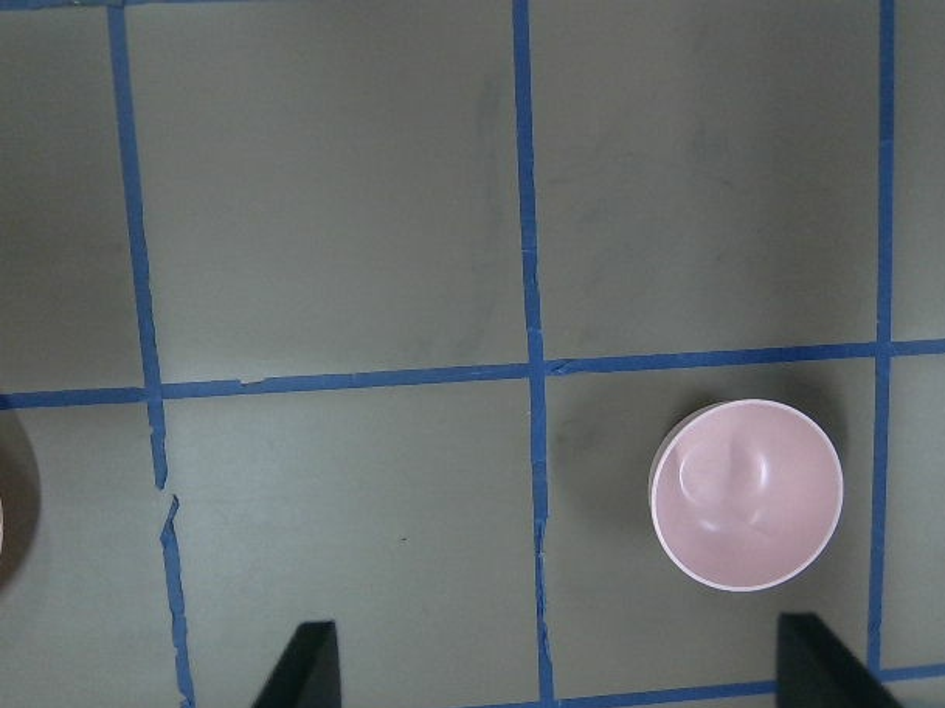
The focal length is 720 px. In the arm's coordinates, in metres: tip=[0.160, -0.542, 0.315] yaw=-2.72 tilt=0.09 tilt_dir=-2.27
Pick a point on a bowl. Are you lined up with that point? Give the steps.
Bowl: pixel (747, 485)
Spot straight below the gripper: (485, 432)
Gap right in the image ~ 0.173 m
Gap up in the image ~ -0.040 m
Image right, in the arm's axes = (cos(yaw), sin(yaw)) = (cos(-2.72), sin(-2.72)) = (-0.912, -0.409)
Image up, in the arm's axes = (-sin(yaw), cos(yaw)) = (0.409, -0.912)
Move = gap right * image right + gap up * image up = 0.173 * (-0.912, -0.409) + (-0.040) * (0.409, -0.912) = (-0.174, -0.034) m
Target = tip + move = (0.160, -0.542) + (-0.174, -0.034) = (-0.014, -0.576) m
Length of the move = sqrt((-0.174)**2 + (-0.034)**2) = 0.177 m
Lined up (within 0.02 m)? 0.177 >= 0.02, so no
